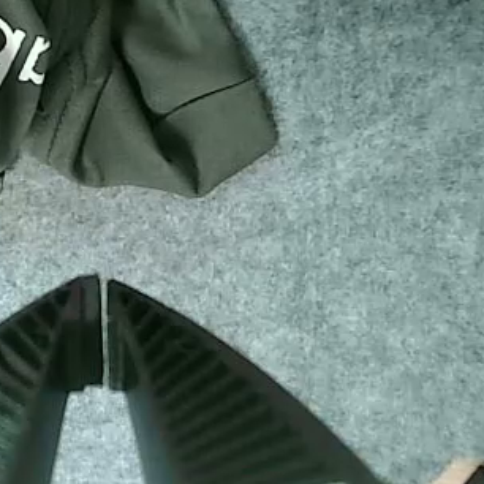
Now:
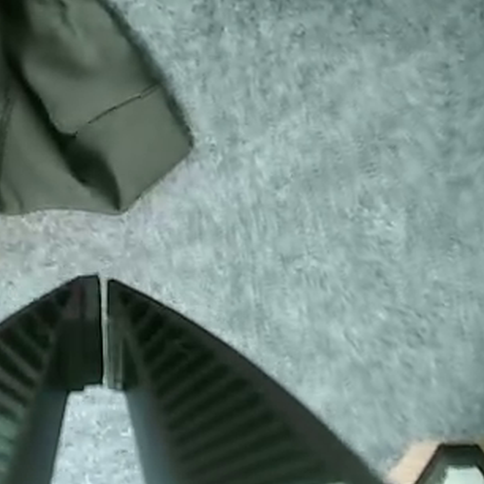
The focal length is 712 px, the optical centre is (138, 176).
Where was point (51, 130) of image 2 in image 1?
[143, 108]
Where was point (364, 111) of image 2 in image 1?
[451, 127]
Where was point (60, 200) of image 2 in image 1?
[142, 176]
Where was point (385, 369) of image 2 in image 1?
[438, 382]
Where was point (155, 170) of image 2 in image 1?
[237, 159]
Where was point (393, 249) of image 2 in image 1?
[461, 263]
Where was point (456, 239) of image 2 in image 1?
out of view
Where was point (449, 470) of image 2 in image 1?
out of view
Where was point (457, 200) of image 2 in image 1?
out of view
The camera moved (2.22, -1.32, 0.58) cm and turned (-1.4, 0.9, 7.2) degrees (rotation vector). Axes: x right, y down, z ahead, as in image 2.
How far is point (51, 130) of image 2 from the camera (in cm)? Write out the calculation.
Match in image 1: (143, 108)
Lens distortion: small
With the camera's turn undone = (143, 108) rotated by (1.4, -0.9, -7.2) degrees = (122, 91)
Parallax in x = 122 − 51 = 71 px
Pixels from centre = 122 − 138 = -16 px
Depth = (focal length × move right − pixels from centre × move ahead) ÷ parallax = (712 × 2.22 − (-16) × 0.58) ÷ 71 = (1580.64 − (-9.28)) ÷ 71 = 1589.92 ÷ 71 = 22.4 cm
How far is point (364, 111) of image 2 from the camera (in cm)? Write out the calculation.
Match in image 1: (451, 127)
Lens distortion: small
With the camera's turn undone = (451, 127) rotated by (1.4, -0.9, -7.2) degrees = (429, 72)
Parallax in x = 429 − 364 = 65 px
Pixels from centre = 429 − 138 = 291 px
Depth = (focal length × move right − pixels from centre × move ahead) ÷ parallax = (712 × 2.22 − 291 × 0.58) ÷ 65 = (1580.64 − 168.78) ÷ 65 = 1411.86 ÷ 65 = 21.7 cm
